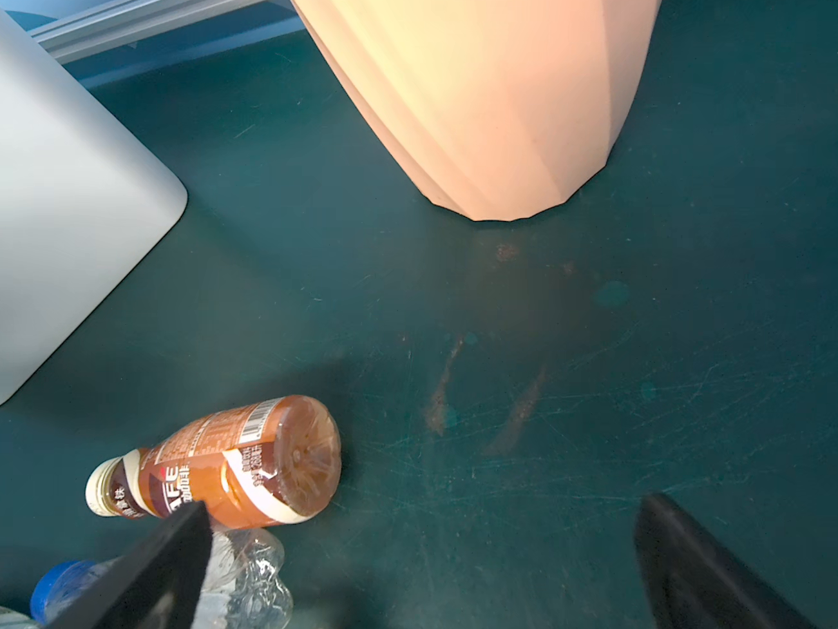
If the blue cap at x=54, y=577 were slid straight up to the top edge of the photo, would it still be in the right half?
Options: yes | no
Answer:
no
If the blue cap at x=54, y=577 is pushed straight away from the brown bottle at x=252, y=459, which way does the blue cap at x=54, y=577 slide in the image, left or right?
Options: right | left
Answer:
left
